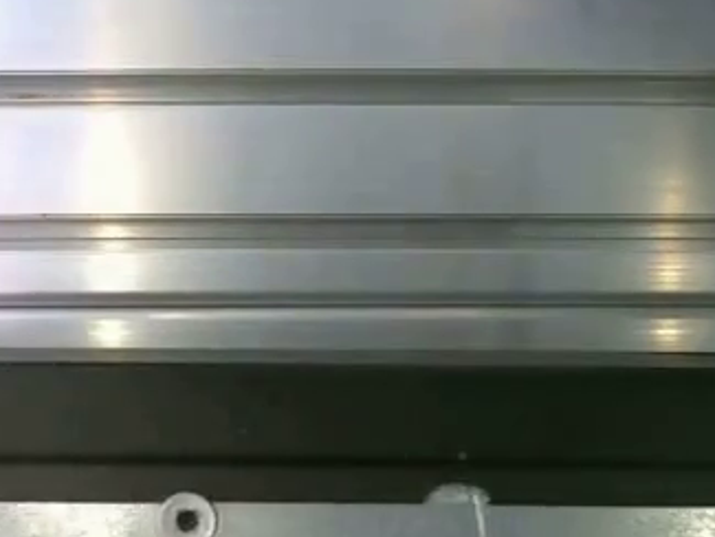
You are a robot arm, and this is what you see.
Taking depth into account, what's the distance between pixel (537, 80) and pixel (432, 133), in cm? 3.3
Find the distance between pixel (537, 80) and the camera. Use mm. 256
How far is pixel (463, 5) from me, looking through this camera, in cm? 25.6
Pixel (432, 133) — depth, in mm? 255
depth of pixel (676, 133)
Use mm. 258
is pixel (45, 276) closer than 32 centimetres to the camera yes
